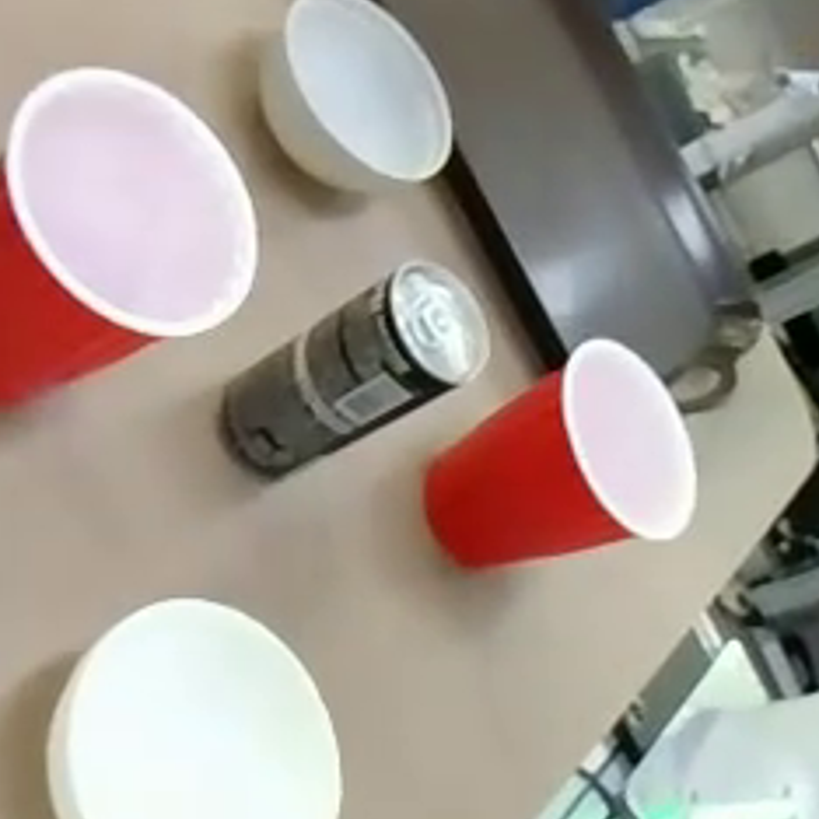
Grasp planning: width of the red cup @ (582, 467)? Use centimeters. 7.8 centimetres
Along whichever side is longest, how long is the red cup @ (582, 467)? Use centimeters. 12.7 centimetres
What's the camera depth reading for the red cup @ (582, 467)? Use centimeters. 54.2 centimetres
